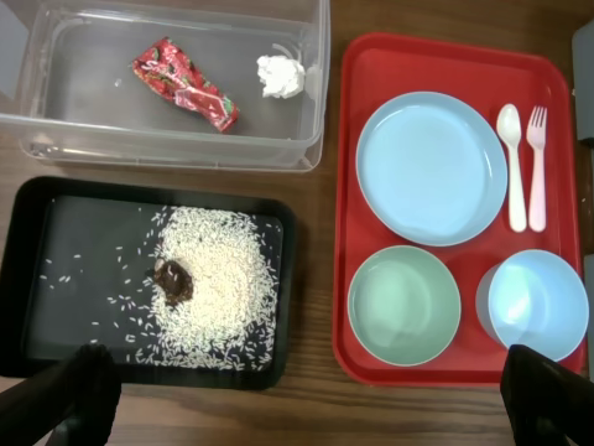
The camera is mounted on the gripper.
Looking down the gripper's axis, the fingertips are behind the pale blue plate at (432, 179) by 38.2 cm.
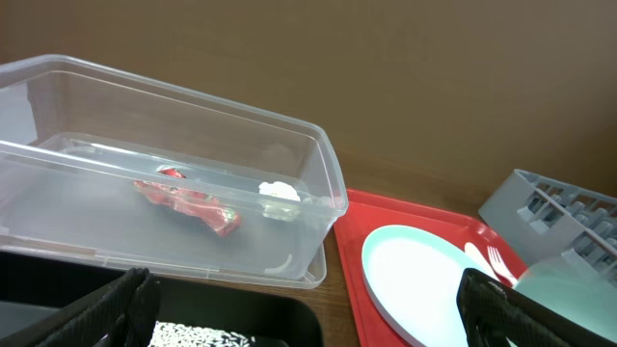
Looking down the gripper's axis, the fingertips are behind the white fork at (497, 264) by 27.0 cm.
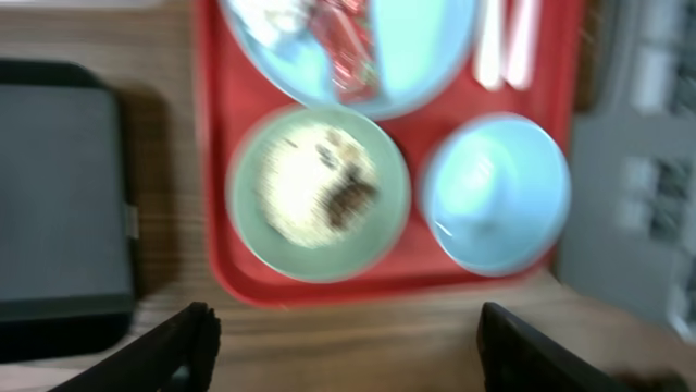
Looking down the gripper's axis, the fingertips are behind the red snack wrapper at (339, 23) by 21.3 cm.
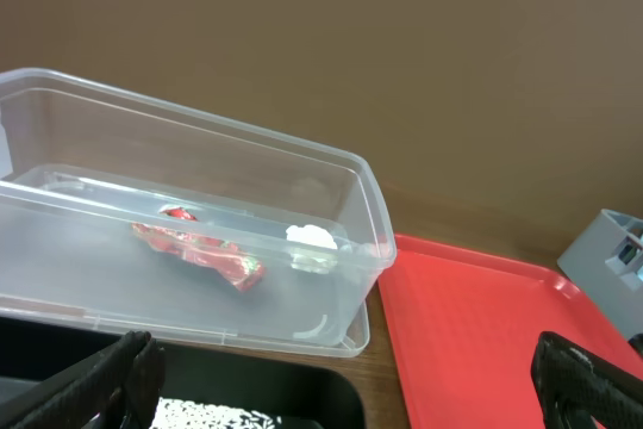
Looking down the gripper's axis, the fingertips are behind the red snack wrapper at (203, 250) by 13.0 cm.
